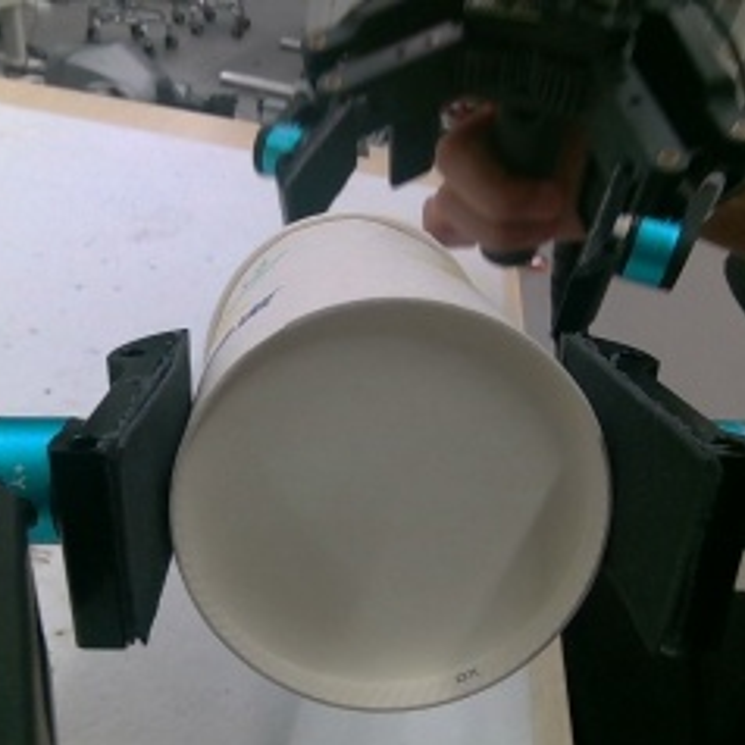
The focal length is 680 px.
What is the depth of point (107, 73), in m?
1.86
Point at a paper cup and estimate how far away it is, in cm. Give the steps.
Pixel: (389, 496)
Endpoints: (216, 633), (517, 332)
Size in the image = √((517 - 216)² + (633 - 332)²) = 426 px
Actual size ≈ 5.4 cm
Distance from the camera = focal length · actual size / size in the image = 680 · 5.4 / 426 = 8.6 cm
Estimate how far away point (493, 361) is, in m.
0.08
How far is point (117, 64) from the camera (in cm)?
190.4
